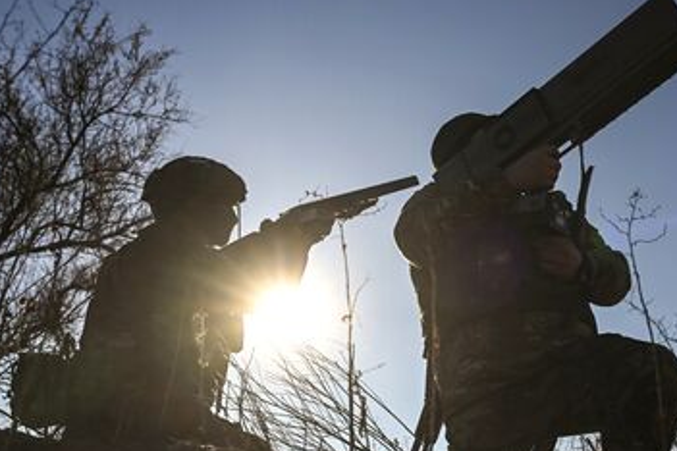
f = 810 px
Prompt: Camera distance of the tactical vest located at (x=500, y=261)?
Options: 0.76 m | 1.83 m | 0.49 m | 1.18 m
Response: 1.83 m

Prompt: Measure the military helmet located at (x=193, y=184) for me, longest side.
Options: 0.31 m | 0.62 m
Response: 0.31 m

Prompt: what's the real distance the military helmet located at (x=193, y=184) to the tactical vest located at (x=500, y=261)
Options: 1.19 m | 3.61 m | 2.07 m
Response: 1.19 m

Prompt: What distance separates the military helmet located at (x=193, y=184) from the camera?
Options: 4.54 m | 14.29 m | 2.56 m | 8.05 m
Response: 2.56 m

